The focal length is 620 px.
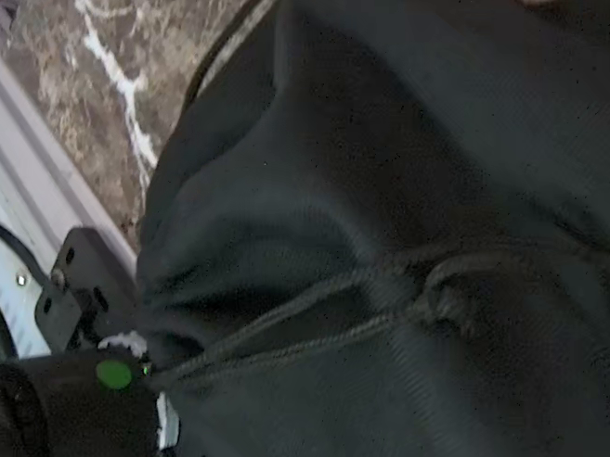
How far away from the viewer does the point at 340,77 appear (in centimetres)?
17.4

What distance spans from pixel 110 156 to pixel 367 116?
0.245m

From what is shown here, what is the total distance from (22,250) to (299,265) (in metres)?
0.267

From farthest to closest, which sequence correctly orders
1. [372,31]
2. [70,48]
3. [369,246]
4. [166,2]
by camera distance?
1. [70,48]
2. [166,2]
3. [372,31]
4. [369,246]

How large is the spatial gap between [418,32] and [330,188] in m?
0.049

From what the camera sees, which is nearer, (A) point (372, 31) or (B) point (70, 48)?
(A) point (372, 31)

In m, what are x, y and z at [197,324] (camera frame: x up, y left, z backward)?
(-0.026, 0.028, -0.188)

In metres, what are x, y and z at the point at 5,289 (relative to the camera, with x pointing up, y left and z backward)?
(-0.038, 0.178, -0.445)

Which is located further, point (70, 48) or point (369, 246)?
point (70, 48)

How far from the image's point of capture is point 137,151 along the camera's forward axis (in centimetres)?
36.4

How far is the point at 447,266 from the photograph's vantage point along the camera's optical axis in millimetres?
139

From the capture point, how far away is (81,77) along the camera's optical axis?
400 mm

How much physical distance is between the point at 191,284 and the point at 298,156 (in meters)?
0.054

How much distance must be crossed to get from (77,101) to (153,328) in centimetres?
23.6

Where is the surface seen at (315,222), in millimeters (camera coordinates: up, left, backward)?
(1, -4, -155)

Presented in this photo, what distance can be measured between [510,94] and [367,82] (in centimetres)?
4.1

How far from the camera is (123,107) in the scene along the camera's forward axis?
37.2 centimetres

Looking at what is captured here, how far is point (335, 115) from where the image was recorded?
16.6cm

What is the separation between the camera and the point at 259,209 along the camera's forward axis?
163 millimetres

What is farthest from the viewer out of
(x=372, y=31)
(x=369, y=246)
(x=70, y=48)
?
(x=70, y=48)

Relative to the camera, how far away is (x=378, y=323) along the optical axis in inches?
5.73

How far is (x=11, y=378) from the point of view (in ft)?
0.982
